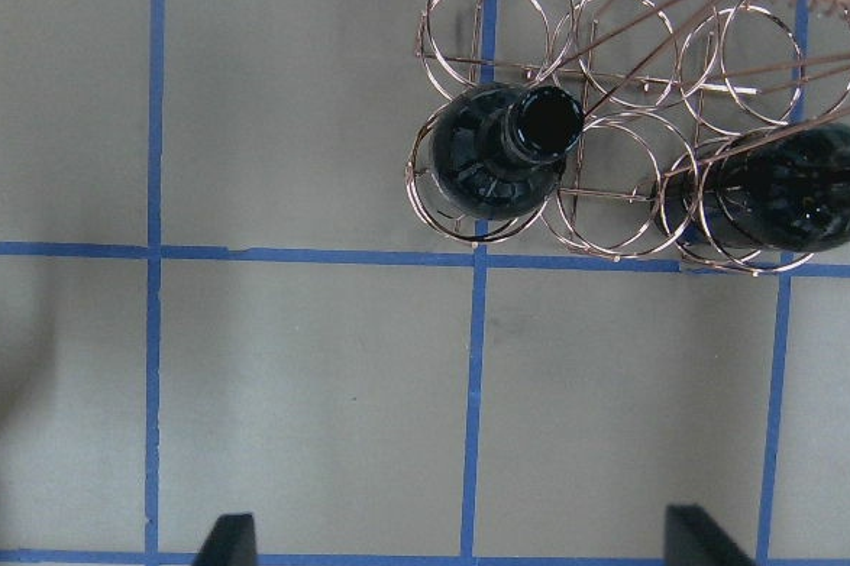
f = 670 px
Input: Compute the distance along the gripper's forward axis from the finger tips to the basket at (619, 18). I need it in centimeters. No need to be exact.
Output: 36 cm
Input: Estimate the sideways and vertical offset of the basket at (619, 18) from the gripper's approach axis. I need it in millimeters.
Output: right by 146 mm and up by 219 mm
